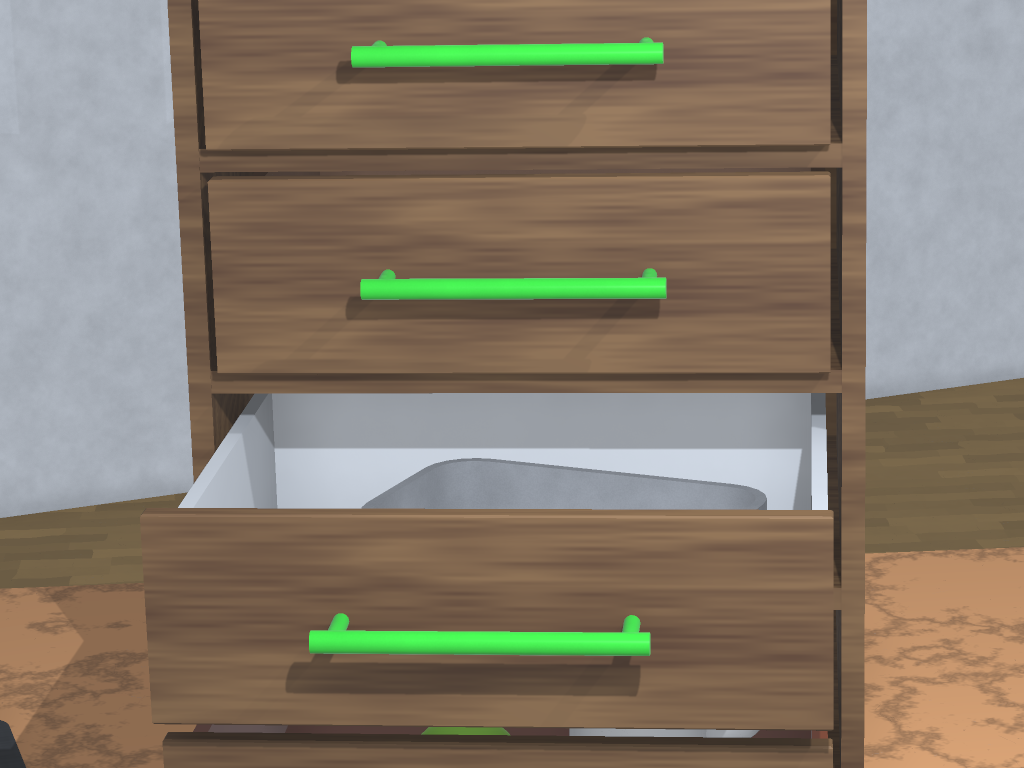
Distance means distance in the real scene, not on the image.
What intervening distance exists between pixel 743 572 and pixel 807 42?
0.993 ft

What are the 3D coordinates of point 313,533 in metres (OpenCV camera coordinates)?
(-0.095, 0.071, 1.452)

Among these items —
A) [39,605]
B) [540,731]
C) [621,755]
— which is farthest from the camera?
[39,605]

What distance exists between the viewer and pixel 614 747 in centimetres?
148.6

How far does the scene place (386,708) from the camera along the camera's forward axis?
1471 mm

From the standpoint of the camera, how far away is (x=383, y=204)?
5.306 ft

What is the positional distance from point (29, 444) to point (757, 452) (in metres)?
3.424

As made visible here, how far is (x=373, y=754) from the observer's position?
1.499 m

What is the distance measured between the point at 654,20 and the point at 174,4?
25.5 cm

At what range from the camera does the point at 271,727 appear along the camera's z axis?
5.767 feet

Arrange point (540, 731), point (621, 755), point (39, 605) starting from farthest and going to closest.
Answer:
point (39, 605) → point (540, 731) → point (621, 755)

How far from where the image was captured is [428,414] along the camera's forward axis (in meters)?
1.755

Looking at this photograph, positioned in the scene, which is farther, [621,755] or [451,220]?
[451,220]

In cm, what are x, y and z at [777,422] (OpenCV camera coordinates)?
(15.2, 2.2, 173.7)

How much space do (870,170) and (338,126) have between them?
3.989m

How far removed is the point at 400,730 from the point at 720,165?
414 millimetres

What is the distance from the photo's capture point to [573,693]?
4.790 feet

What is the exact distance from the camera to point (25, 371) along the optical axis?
5003mm

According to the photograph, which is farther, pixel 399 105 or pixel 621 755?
pixel 399 105

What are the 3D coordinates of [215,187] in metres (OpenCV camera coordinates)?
(-0.158, -0.105, 1.624)

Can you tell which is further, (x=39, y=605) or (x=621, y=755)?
(x=39, y=605)

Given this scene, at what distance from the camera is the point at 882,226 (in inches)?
218.76

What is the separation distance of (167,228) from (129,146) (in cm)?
15.4
